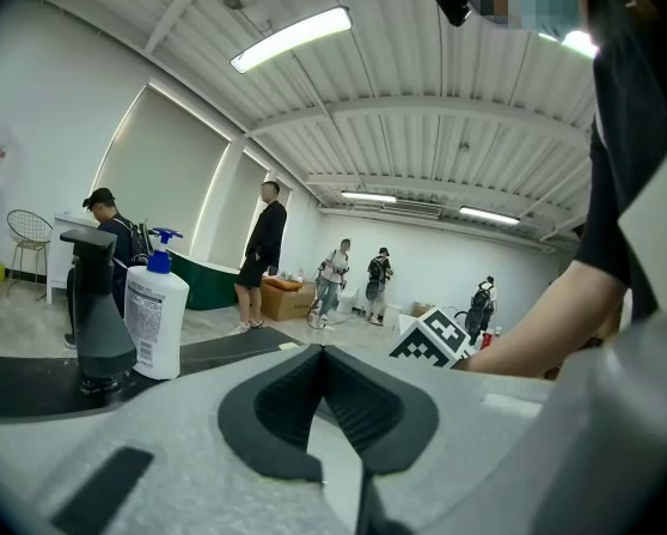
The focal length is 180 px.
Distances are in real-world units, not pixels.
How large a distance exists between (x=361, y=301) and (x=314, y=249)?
6.549 ft

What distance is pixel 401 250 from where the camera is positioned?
14.338 ft

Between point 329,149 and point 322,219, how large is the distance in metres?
2.557

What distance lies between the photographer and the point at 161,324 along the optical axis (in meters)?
0.162

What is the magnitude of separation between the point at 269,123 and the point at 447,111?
2.350m

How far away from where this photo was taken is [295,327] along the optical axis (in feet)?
8.314

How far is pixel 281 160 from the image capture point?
3102 mm

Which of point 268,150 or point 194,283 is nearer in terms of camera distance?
point 194,283

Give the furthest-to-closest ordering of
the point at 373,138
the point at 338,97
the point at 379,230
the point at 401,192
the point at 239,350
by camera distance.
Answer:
the point at 379,230
the point at 401,192
the point at 373,138
the point at 338,97
the point at 239,350

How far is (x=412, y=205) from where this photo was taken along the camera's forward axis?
3830mm

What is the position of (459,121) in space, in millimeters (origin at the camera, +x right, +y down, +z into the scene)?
(1511, -1679, 1508)

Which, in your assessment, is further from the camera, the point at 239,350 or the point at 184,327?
the point at 184,327

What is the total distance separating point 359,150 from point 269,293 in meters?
2.758

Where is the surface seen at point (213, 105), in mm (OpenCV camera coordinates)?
(-1757, -2384, 1757)

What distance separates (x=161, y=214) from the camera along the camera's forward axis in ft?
5.799

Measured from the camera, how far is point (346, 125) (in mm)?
2142

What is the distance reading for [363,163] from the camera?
9.848ft

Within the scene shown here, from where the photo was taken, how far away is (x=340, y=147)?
270.5 cm

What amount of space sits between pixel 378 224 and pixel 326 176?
1.844m

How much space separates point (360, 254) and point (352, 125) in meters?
3.140

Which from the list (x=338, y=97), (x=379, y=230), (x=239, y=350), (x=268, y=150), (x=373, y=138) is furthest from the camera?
(x=379, y=230)

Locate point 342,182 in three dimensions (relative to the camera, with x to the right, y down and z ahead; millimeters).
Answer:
(201, -1782, 3557)
